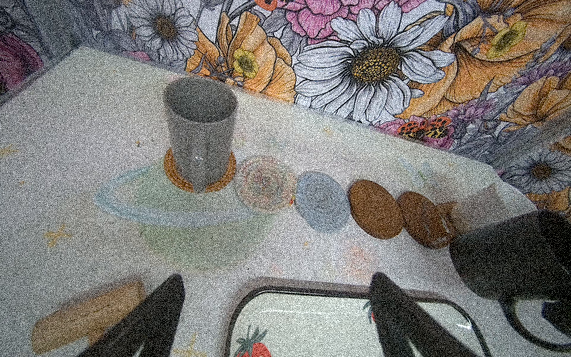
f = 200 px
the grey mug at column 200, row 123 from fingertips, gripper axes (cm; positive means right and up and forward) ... [-7.7, 3.7, 14.5]
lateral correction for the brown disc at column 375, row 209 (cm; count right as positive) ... 18.0
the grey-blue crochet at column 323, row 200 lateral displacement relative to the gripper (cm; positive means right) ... 8.1
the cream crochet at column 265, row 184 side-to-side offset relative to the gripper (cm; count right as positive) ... -1.7
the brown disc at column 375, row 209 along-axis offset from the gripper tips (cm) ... 23.4
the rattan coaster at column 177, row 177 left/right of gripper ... left
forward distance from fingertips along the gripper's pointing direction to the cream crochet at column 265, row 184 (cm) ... 22.4
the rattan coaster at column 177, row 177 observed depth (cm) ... 29.2
